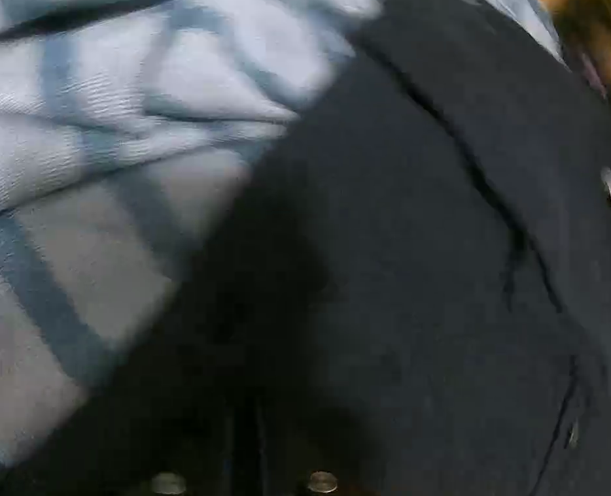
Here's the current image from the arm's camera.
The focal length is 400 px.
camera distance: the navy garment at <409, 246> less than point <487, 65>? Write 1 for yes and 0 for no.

1

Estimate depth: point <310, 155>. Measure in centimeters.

I'd estimate 13.9cm.

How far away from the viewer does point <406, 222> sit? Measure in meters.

That's 0.154m.

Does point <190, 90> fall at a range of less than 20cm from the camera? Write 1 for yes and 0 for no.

1

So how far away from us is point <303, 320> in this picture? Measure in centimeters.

The camera is 12.5cm from point <303, 320>.

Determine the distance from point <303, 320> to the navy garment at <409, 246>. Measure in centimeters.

approx 5.5cm

